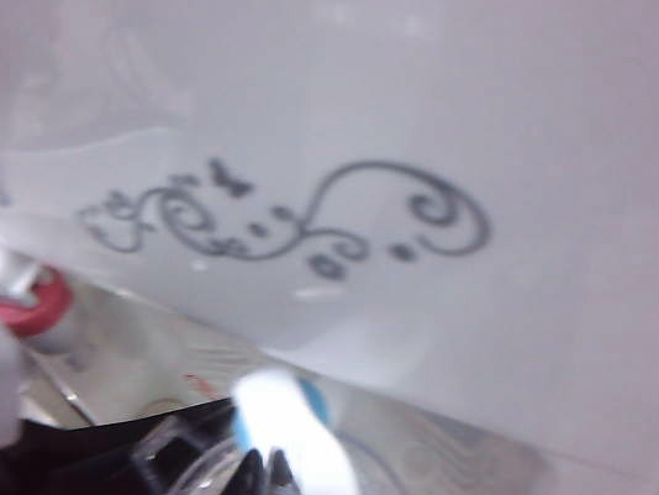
What depth would a depth sensor at the camera report for the spot at [360, 132]? Reply in plain English.
=> The depth is 64 mm.
Estimate how far from the lens the spot at [36, 290] is. Reply in plain English.
=> 180 mm or so.
At what distance from the camera does the spot at [629, 349] appear? Reply in plain English.
=> About 70 mm.
